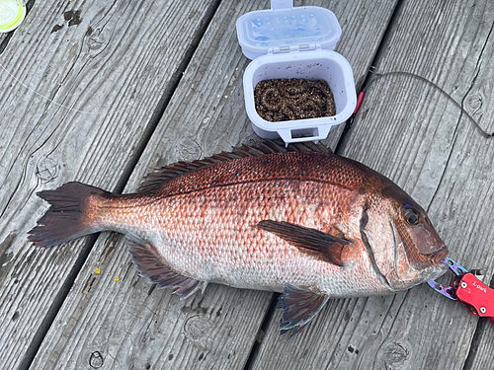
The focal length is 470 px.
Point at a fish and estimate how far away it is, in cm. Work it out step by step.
Location: (262, 227)
Opposite edges: (45, 212), (446, 248)
Span in the image = √((446 − 45)² + (248 − 212)²) = 403 px
Actual span ≈ 41.0 cm
Depth = focal length × actual span ÷ span in the image = 470 × 41.0 ÷ 403 = 47.8 cm
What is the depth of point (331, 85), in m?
0.553
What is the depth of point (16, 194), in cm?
55.3
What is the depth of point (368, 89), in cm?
57.9
